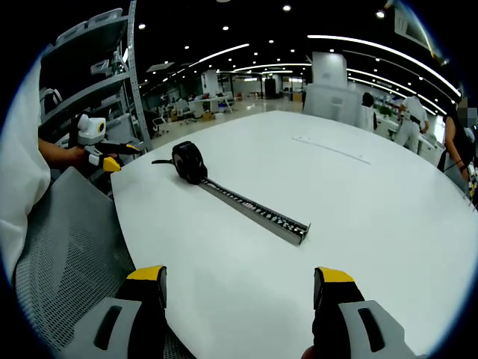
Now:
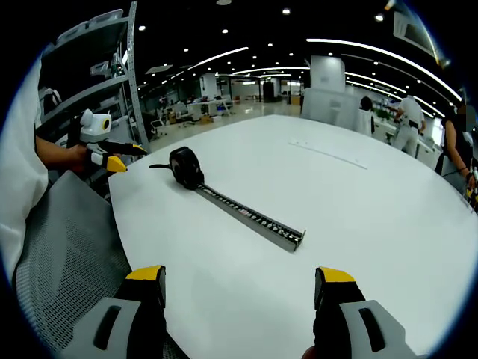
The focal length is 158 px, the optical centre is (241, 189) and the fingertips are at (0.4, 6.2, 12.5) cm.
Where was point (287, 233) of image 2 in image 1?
[292, 226]
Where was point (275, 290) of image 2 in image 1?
[280, 285]
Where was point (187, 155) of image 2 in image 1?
[190, 150]
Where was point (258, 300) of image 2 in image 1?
[261, 296]
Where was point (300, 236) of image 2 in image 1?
[305, 229]
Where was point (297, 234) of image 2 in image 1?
[302, 227]
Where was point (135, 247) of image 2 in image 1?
[138, 243]
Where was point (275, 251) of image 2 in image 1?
[279, 245]
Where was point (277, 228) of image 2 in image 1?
[282, 221]
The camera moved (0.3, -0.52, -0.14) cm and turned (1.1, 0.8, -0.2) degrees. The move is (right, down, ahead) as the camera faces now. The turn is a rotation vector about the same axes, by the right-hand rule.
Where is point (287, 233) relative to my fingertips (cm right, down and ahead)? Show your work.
Same point in image 1: (292, 226)
Lens distortion: small
Corrected for the turn = (292, 226) rotated by (-1.1, -0.8, 0.2) degrees = (290, 229)
Disparity in y = 229 − 233 = -4 px, too small to triangulate
Depth by eye ≈ 21.1 cm
Right of the camera ≈ 6.5 cm
Down from the camera ≈ 6.2 cm
From the fingertips = (right, down, depth) − fingertips = (6.5, 6.2, 21.1) − (0.4, 6.2, 12.5) = (6.1, 0.0, 8.6) cm
Between the fingers? no
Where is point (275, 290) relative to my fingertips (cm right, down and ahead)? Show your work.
Same point in image 1: (280, 285)
Lens distortion: too large to triangulate
Depth by eye ≈ 15.4 cm
Right of the camera ≈ 4.1 cm
Down from the camera ≈ 11.7 cm
From the fingertips = (right, down, depth) − fingertips = (4.1, 11.7, 15.4) − (0.4, 6.2, 12.5) = (3.7, 5.5, 2.9) cm
Between the fingers? no
